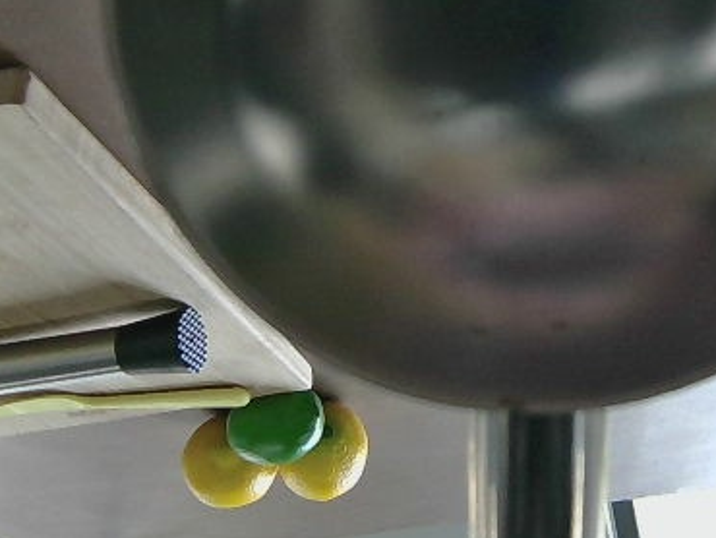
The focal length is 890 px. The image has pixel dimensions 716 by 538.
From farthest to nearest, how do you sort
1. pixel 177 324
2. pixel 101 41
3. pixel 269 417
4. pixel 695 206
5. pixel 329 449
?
pixel 329 449 > pixel 269 417 > pixel 177 324 > pixel 101 41 > pixel 695 206

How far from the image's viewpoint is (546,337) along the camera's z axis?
9.6 cm

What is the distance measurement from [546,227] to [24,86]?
0.824ft

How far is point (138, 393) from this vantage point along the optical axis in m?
0.565

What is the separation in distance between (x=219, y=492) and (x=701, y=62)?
1.953 feet

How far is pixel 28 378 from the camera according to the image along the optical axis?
0.461 m

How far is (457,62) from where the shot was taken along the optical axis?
0.089 m

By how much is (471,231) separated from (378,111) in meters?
0.016

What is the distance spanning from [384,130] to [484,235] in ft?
0.050

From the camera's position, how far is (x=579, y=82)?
88 millimetres

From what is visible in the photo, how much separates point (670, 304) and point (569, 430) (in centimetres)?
1.8

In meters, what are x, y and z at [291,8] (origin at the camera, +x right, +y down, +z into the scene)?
(-0.007, -0.027, 0.092)

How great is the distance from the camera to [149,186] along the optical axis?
1.230 feet

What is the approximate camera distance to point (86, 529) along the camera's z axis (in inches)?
40.36

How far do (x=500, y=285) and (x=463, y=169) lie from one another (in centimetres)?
1.3

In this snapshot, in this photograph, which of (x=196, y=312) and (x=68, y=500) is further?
(x=68, y=500)

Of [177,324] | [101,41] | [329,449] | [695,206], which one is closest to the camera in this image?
[695,206]

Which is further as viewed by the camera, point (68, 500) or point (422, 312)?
point (68, 500)

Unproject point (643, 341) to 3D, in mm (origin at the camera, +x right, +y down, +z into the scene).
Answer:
(31, 8, 97)

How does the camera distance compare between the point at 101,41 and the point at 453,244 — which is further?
the point at 101,41

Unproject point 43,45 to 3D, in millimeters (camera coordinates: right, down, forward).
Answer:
(-101, -73, 297)

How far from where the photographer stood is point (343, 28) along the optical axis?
9.1 centimetres

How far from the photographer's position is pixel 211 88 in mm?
98
